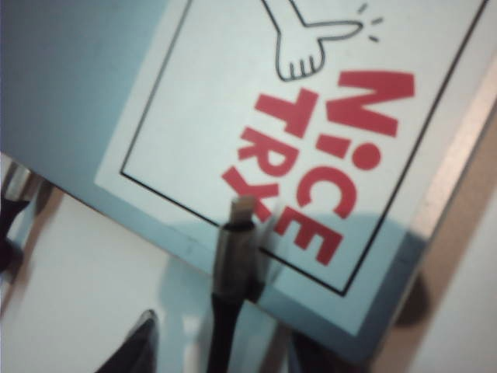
the white rectangular sticker at (311,132) target offset from the gripper tips (centimeters; count left and up and forward as positive)	[-2.3, 4.8, 2.1]
